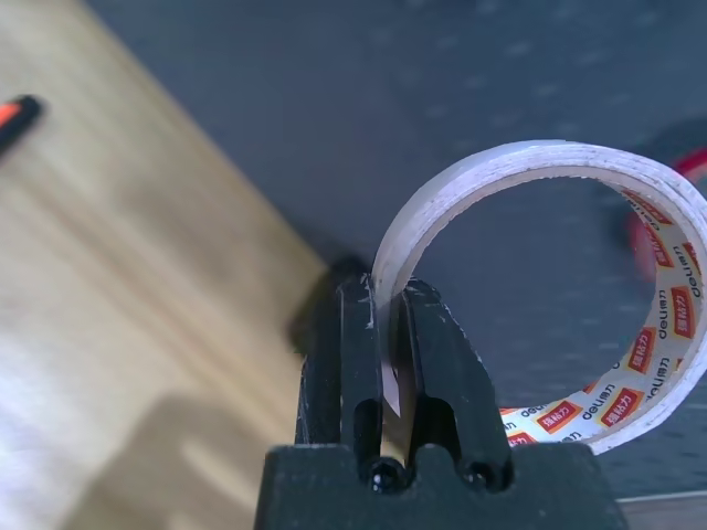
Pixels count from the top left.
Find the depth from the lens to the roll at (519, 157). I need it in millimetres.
Around 99 millimetres.
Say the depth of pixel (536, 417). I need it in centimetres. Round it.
Around 15 centimetres.
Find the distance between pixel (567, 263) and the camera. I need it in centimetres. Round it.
Around 27 centimetres.
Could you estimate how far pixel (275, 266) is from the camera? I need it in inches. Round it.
Around 11 inches.
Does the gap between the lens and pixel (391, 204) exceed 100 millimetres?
Yes.
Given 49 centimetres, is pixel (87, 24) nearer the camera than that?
Yes.
